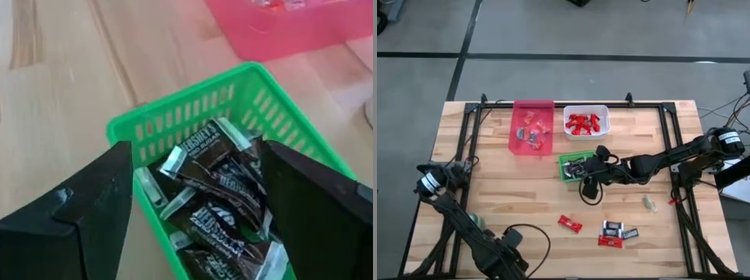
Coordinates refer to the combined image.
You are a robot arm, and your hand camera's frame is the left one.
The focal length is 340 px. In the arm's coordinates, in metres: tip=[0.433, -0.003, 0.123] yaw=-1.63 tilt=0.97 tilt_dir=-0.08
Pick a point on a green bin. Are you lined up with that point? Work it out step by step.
Green bin: at (157, 126)
Going straight down, the gripper lands at: (187, 239)
Gap right in the image ≈ -0.019 m
Gap up in the image ≈ 0.064 m
Image right, in the arm's axes = (cos(yaw), sin(yaw)) = (cos(-1.63), sin(-1.63)) = (-0.059, -0.998)
Image up, in the arm's axes = (-sin(yaw), cos(yaw)) = (0.998, -0.059)
Move = gap right * image right + gap up * image up = -0.019 * (-0.059, -0.998) + 0.064 * (0.998, -0.059) = (0.065, 0.015) m
Goal = tip + move = (0.433, -0.003) + (0.065, 0.015) = (0.498, 0.012) m
Length of the move = sqrt(0.065^2 + 0.015^2) = 0.067 m
Lined up (within 0.02 m)? 0.067 >= 0.02, so no
